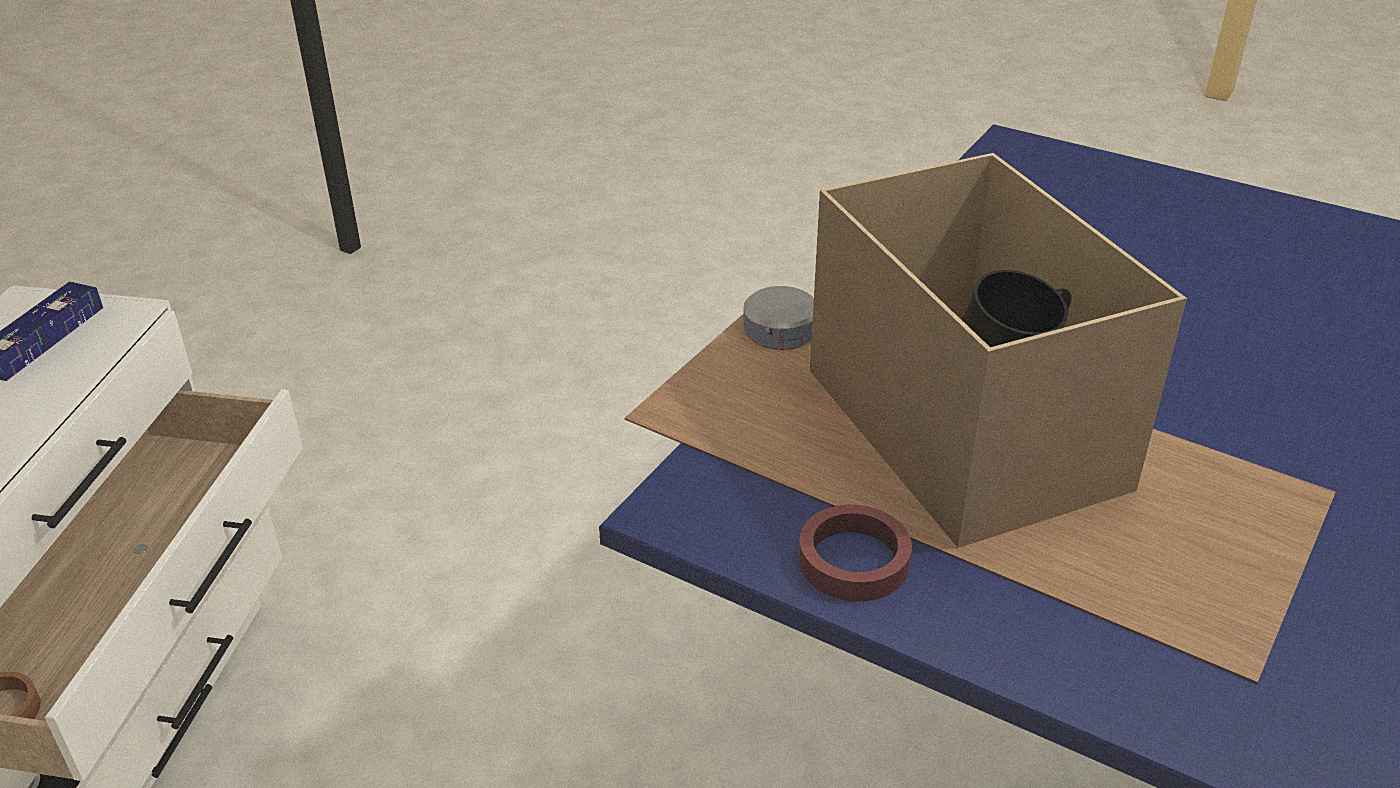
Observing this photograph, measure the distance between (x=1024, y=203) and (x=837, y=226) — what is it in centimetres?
19.8

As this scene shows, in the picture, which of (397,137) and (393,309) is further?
(397,137)

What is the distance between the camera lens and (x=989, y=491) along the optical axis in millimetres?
1161

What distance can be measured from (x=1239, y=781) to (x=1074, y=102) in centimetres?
317.2

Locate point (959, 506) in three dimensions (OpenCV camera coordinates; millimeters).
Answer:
(233, 101, 1168)

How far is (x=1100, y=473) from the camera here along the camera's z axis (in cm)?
121.2

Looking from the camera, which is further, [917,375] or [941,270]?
[941,270]

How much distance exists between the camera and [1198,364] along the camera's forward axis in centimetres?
142.1

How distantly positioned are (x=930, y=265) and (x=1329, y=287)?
525mm

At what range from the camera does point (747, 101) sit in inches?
152.59

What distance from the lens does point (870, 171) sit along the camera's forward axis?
351.5 cm

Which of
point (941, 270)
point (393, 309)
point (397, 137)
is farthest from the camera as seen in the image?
point (397, 137)

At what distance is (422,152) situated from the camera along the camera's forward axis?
3620 mm

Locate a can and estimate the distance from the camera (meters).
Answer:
(779, 317), 1.431 meters

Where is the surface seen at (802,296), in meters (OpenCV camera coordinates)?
(0.115, -0.110, 1.465)

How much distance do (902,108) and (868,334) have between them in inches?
107.36

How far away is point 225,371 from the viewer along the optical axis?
2.796 metres

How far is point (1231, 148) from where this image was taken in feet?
11.853
